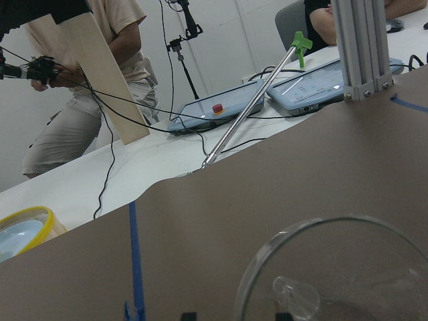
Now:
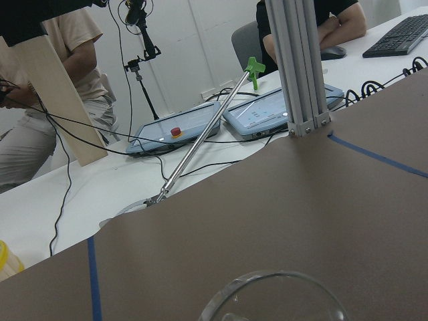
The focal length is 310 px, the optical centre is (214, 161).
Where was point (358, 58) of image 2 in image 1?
[419, 30]
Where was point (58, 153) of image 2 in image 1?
[103, 132]
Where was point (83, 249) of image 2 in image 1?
[125, 213]
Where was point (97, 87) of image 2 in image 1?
[140, 69]
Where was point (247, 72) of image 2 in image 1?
[293, 47]
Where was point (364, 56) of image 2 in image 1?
[425, 28]
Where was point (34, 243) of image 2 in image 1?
[79, 214]
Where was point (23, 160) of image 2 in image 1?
[71, 141]
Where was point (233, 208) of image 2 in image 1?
[281, 173]
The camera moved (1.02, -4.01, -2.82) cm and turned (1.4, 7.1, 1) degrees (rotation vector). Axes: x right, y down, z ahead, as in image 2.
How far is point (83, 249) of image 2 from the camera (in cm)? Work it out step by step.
Match in image 1: (125, 213)
Lens distortion: small
With the camera's turn undone = (125, 213) rotated by (-1.4, -7.1, -1) degrees = (82, 225)
Disparity in y = 225 - 249 = -24 px
Pixels from centre = 225 - 161 = 64 px
Depth = (focal length * move down - pixels from centre * move ahead) / disparity = (310 * (-4.01) - 64 * (-2.82)) / (-24) = (-1243.1 - (-180.48)) / (-24) = -1062.62 / (-24) = 44.3 cm
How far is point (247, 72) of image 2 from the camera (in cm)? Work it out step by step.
Match in image 1: (293, 47)
Lens distortion: small
With the camera's turn undone = (293, 47) rotated by (-1.4, -7.1, -1) degrees = (251, 57)
Disparity in y = 57 - 72 = -15 px
Pixels from centre = 57 - 161 = -104 px
Depth = (focal length * move down - pixels from centre * move ahead) / disparity = (310 * (-4.01) - (-104) * (-2.82)) / (-15) = (-1243.1 - 293.28) / (-15) = -1536.38 / (-15) = 102.4 cm
